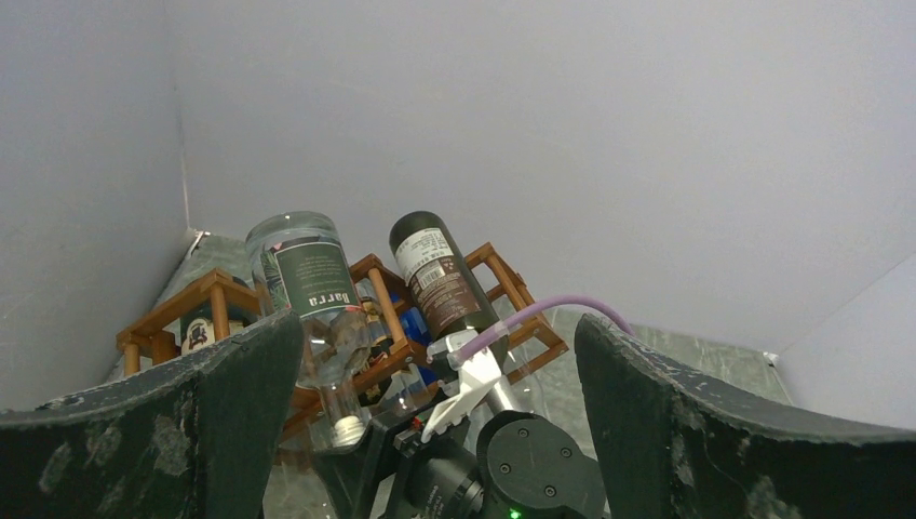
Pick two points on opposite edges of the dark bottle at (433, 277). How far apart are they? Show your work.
Physical size ~ 6.8 cm
Endpoints: (410, 290), (465, 262)
Apparent size = sqrt((465 - 410)**2 + (290 - 262)**2) = 62 px
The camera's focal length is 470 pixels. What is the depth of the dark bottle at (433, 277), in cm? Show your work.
Depth = focal length * physical size / apparent size = 470 * 6.8 / 62 = 51.5 cm
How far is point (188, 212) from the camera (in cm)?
75.6
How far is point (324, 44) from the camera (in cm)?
58.3
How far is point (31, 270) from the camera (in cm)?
42.2
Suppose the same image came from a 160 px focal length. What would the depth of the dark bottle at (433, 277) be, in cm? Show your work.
Depth = focal length * physical size / apparent size = 160 * 6.8 / 62 = 17.5 cm
